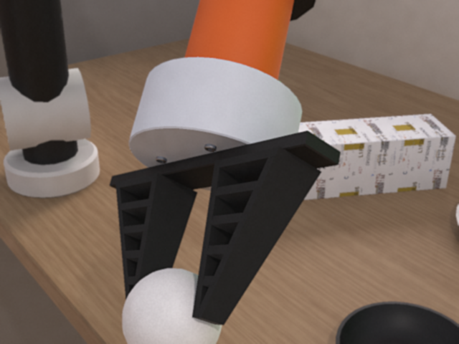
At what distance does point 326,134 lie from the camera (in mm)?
736

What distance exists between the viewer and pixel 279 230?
23.4 centimetres

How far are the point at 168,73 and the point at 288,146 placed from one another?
0.065m

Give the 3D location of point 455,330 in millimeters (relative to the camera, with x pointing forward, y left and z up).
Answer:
(517, -188, -132)

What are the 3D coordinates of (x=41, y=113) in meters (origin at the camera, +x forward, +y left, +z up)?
(0.708, 0.215, 0.067)

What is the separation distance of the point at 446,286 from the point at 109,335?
1.055 ft

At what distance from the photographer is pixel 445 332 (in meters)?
0.522

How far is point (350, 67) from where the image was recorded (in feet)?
3.830

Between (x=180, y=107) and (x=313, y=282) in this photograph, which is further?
(x=313, y=282)

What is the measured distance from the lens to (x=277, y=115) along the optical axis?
0.253m

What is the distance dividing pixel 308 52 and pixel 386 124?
0.522 meters

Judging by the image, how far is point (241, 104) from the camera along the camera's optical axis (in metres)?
0.244

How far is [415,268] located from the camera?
0.625 m

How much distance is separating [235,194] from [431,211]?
540 mm

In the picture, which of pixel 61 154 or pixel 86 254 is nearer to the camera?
pixel 86 254

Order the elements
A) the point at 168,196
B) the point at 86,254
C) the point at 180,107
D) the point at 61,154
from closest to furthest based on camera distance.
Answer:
the point at 180,107 < the point at 168,196 < the point at 86,254 < the point at 61,154

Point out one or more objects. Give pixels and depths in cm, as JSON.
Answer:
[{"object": "box", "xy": [383, 155], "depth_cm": 73.0}]

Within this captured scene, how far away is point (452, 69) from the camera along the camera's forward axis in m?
1.057
